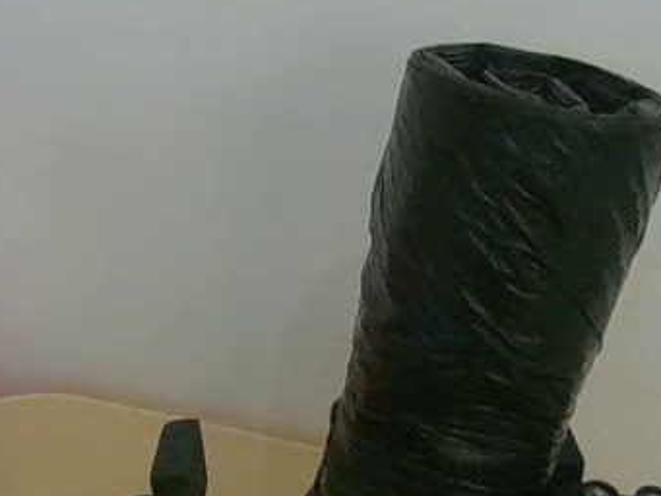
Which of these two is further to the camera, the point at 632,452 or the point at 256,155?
the point at 632,452

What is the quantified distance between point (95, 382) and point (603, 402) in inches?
7.32

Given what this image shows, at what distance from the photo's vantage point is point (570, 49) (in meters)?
0.20

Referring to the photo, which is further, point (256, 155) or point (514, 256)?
point (256, 155)

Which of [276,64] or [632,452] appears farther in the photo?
[632,452]

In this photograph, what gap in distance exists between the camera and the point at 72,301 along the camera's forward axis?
27.5 cm

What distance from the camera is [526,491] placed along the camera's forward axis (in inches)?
5.79

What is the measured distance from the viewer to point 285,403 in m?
0.28

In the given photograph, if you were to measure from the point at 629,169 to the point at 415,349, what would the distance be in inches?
1.86

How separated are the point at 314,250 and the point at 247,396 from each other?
0.229 ft

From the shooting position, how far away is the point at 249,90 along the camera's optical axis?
8.75 inches

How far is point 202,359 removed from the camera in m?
0.28

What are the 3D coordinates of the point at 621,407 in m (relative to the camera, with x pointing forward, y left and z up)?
(0.251, -0.097, -0.053)

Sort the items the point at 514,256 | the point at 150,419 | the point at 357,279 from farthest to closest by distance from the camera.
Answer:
the point at 150,419 → the point at 357,279 → the point at 514,256

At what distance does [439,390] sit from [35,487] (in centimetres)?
21.3

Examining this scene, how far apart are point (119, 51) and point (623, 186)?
15.6cm

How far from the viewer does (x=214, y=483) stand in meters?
0.28

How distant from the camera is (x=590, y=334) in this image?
5.46 inches

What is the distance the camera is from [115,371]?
0.29 meters

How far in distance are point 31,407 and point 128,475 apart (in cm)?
4.4

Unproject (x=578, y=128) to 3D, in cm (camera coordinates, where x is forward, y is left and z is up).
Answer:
(11.6, -3.8, 1.8)

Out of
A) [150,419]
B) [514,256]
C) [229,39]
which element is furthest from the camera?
[150,419]

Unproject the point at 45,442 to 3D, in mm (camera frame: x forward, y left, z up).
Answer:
(281, 106, -73)
